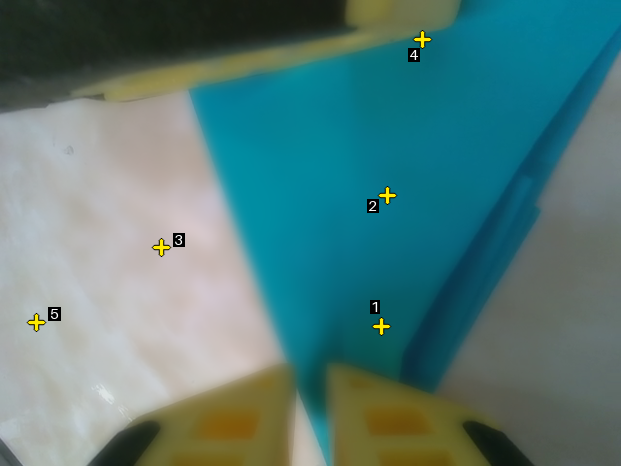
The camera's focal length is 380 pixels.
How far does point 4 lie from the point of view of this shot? 7.2 cm from the camera.
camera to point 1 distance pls Its depth is about 8.7 cm.
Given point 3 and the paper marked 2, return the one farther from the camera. Point 3 is further away.
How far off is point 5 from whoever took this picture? Maybe 16.7 cm.
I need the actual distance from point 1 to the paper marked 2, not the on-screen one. Best guess: 3.0 cm.
